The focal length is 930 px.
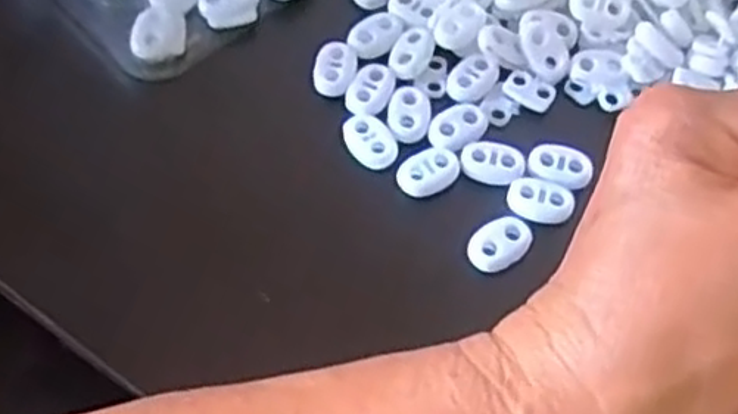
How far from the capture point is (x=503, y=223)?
310 mm

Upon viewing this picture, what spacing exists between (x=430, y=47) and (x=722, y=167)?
5.90 inches

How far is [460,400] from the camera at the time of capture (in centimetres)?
21.5

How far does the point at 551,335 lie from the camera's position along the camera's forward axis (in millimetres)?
217

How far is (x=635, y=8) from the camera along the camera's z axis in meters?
0.35

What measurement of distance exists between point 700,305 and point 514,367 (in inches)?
1.74

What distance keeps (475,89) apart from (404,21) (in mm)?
39

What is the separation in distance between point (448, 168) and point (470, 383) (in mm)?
119

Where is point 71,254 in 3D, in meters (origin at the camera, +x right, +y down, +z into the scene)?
(-0.214, 0.034, 0.671)

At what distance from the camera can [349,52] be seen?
1.141ft

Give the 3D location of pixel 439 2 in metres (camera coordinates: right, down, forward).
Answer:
(0.027, -0.079, 0.360)

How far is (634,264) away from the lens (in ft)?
0.70

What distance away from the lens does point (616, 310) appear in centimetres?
21.1

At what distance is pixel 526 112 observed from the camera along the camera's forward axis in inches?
13.40

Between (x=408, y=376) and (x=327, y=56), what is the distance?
0.16 metres

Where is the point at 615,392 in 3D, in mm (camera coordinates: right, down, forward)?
(55, 42, 207)

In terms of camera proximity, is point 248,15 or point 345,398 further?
point 248,15

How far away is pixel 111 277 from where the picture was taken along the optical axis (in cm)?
68.0

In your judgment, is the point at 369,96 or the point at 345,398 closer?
the point at 345,398
